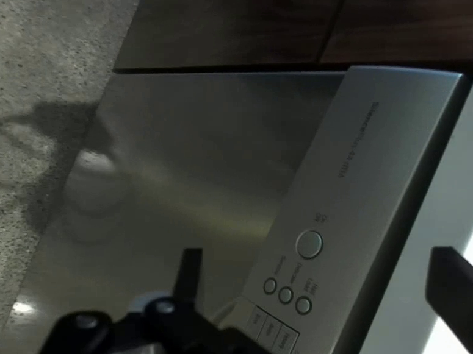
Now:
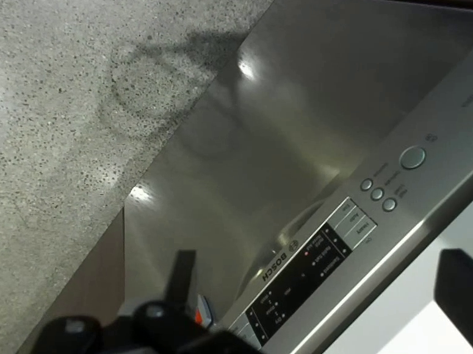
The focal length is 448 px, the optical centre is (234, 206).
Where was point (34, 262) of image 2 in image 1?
out of view
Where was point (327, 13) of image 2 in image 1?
[165, 92]
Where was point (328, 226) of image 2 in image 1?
hidden
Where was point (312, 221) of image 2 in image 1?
hidden
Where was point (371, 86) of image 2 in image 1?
[236, 165]
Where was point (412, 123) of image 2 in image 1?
[295, 204]
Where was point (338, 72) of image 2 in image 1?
[196, 154]
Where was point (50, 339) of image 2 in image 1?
on the gripper
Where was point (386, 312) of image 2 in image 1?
out of view
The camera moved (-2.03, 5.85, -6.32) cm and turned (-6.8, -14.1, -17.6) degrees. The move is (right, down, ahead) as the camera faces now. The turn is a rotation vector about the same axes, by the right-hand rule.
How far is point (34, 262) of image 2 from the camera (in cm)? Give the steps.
In image 1: out of view, so can't triangulate
Depth ≈ 116.8 cm
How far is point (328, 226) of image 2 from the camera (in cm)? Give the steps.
In image 1: hidden, so can't triangulate
Depth ≈ 40.6 cm
